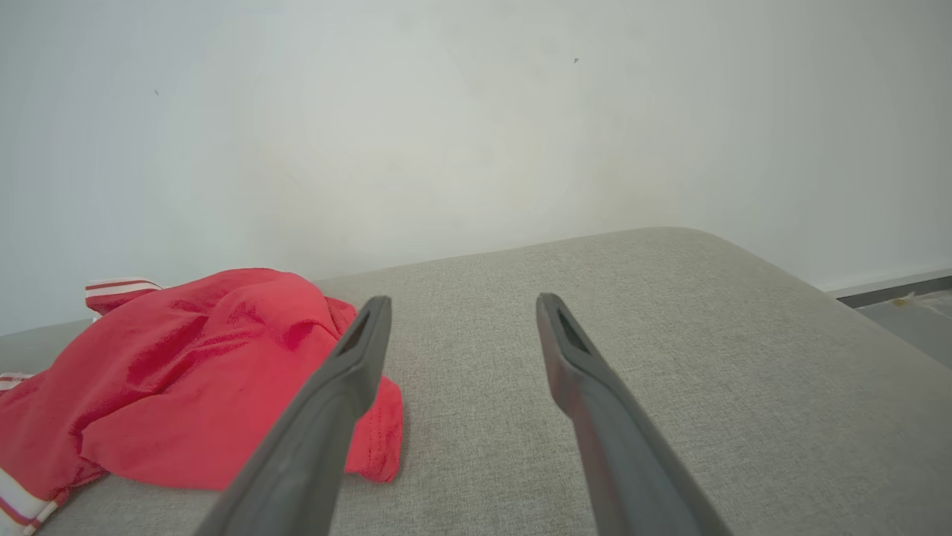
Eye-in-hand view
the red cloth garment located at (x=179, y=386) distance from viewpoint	0.27 metres
